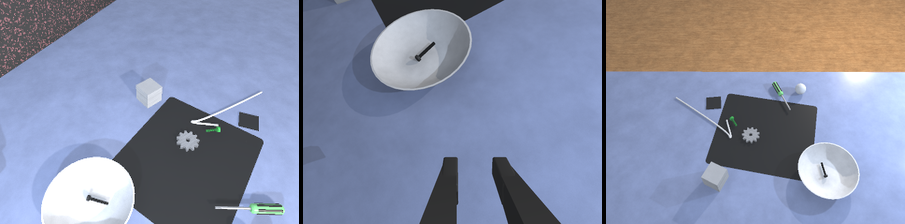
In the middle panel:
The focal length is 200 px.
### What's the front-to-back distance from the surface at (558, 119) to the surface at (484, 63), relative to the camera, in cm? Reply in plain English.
Along the depth axis, the surface at (484, 63) lies beyond the surface at (558, 119) by 6.0 centimeters.

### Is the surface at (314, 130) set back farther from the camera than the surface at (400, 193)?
yes

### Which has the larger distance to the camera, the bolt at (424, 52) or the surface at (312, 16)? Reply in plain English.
Measured from the camera, the farther of the bolt at (424, 52) and the surface at (312, 16) is the surface at (312, 16).

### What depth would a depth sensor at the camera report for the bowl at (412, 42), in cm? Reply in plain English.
In this image, the depth of the bowl at (412, 42) is roughly 36.5 centimeters.

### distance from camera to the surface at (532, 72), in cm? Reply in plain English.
The distance between the lens and the surface at (532, 72) is 30.0 centimeters.

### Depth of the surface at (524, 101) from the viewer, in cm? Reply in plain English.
By my estimate, the surface at (524, 101) is 28.2 centimeters from the camera.

